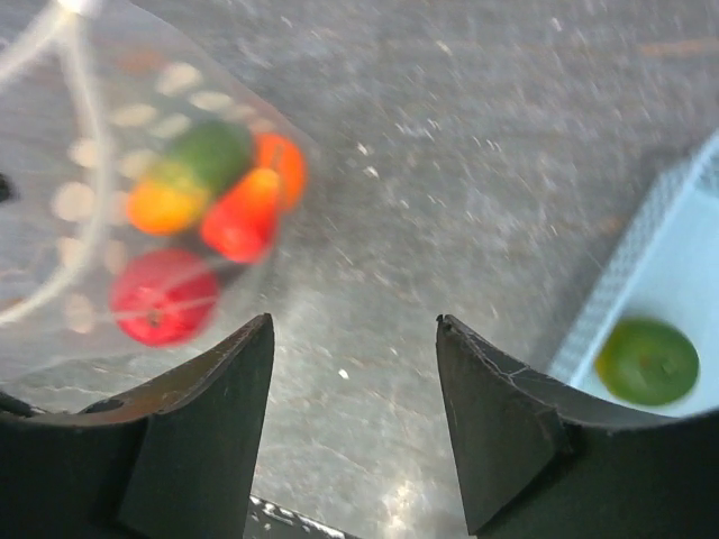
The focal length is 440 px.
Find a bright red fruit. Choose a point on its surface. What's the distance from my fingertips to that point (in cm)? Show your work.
Where the fingertips would meet: at (353, 320), depth ≈ 14.9 cm
Bright red fruit: at (165, 292), depth ≈ 32.5 cm
Forward = object depth - fingertip depth = 32.5 - 14.9 = 17.6 cm
Right of the fingertips ≈ -14.2 cm
Down from the fingertips ≈ -0.1 cm
Straight-line distance = √(forward² + right² + down²) = √(17.6² + (-14.2)² + (-0.1)²) = 22.6 cm
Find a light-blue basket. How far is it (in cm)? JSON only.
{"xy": [660, 275], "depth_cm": 40.2}
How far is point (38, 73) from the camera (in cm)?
48.2
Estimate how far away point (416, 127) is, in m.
0.432
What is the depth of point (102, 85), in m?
0.473
